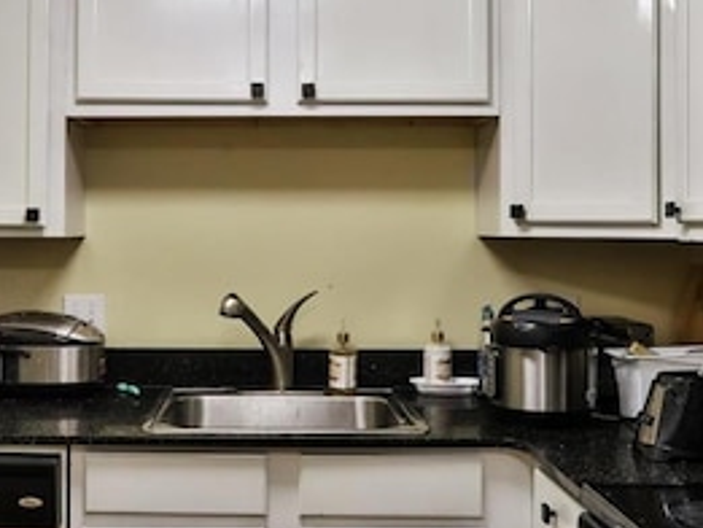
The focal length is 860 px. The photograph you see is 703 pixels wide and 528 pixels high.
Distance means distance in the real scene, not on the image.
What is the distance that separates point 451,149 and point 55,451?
1.40 meters

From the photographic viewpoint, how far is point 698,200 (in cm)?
196

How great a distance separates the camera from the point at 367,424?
2.41m

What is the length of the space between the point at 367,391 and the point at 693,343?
0.92 m

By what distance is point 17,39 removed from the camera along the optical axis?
2.20m

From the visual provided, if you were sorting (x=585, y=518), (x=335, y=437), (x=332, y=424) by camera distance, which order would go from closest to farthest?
(x=585, y=518)
(x=335, y=437)
(x=332, y=424)

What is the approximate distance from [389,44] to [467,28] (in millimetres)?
208

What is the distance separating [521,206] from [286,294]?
727mm

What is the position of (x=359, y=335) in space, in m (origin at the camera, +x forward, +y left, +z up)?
(2.58, -0.02, -0.21)

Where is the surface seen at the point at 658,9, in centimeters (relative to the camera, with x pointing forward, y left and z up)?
(211, -72, 61)

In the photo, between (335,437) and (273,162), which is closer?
(335,437)

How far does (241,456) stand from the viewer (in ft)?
6.41

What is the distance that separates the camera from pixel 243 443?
6.39 feet

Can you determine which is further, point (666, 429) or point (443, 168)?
point (443, 168)

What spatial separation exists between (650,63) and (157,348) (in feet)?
5.02

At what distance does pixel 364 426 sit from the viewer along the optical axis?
2.42m

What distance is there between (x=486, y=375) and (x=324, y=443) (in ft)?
1.88

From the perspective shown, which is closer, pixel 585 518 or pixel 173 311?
pixel 585 518

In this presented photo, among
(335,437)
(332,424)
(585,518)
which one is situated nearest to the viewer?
(585,518)

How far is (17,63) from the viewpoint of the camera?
7.24 ft

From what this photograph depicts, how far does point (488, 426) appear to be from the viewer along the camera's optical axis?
6.84 feet

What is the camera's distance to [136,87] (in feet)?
7.33

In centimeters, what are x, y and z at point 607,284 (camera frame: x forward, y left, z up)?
(263, -75, -6)
